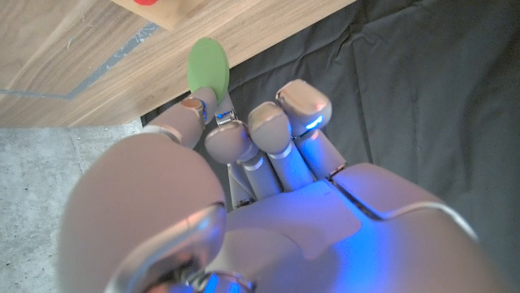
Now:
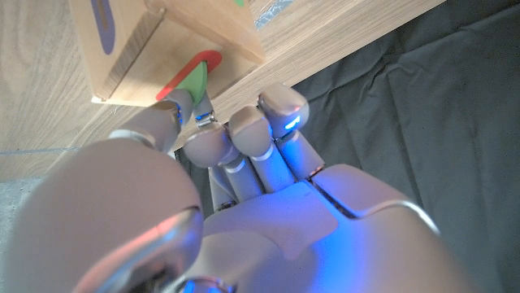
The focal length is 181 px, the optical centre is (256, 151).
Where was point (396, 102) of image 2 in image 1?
[358, 70]
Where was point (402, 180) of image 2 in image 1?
[358, 141]
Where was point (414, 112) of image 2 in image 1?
[372, 80]
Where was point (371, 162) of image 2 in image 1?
[334, 126]
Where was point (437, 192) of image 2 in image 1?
[384, 151]
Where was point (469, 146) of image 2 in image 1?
[410, 111]
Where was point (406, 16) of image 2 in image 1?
out of view
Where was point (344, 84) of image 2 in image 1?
[314, 50]
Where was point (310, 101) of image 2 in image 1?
[283, 66]
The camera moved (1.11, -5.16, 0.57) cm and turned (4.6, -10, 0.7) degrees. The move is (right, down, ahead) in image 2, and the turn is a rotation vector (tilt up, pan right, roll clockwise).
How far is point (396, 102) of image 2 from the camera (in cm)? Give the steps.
Match in image 1: (358, 70)
Lens distortion: small, but non-square pixels can throw off triangulation
Depth by eye ≈ 39.1 cm
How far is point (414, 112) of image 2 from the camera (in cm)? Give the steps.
Match in image 1: (372, 80)
Lens distortion: small, but non-square pixels can throw off triangulation
Depth by eye ≈ 37.9 cm
